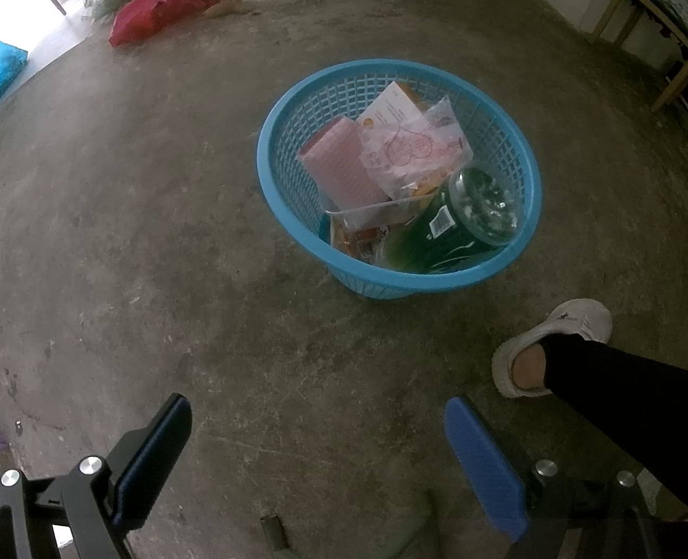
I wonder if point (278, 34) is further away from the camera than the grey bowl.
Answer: Not found.
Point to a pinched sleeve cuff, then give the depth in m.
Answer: Not in the image.
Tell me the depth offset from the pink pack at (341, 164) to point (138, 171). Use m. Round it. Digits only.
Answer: 0.20
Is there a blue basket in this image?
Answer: Yes.
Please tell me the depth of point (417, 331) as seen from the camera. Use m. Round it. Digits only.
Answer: 0.44
